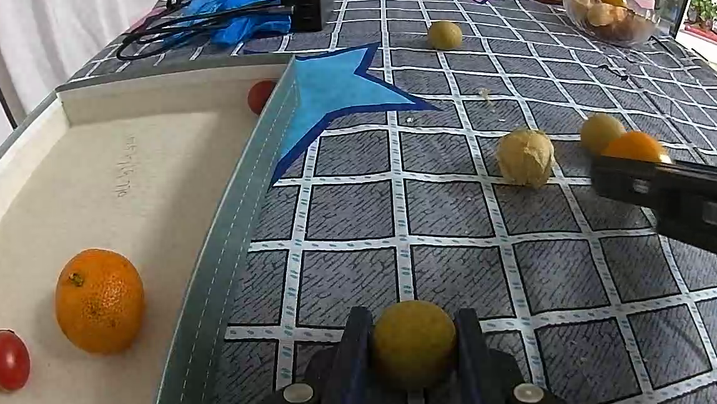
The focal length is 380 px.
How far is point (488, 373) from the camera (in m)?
0.085
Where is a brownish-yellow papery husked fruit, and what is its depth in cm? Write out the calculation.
Location: (523, 152)
Edges: (496, 153), (552, 161)
Span in pixels = √((552 − 496)² + (161 − 153)²) = 57 px
Actual span ≈ 2.7 cm
Distance = focal length × actual span / span in pixels = 380 × 2.7 / 57 = 18.0 cm
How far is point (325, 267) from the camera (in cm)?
14.5
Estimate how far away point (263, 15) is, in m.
0.284
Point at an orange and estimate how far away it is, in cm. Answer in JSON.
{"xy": [100, 290], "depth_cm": 9.4}
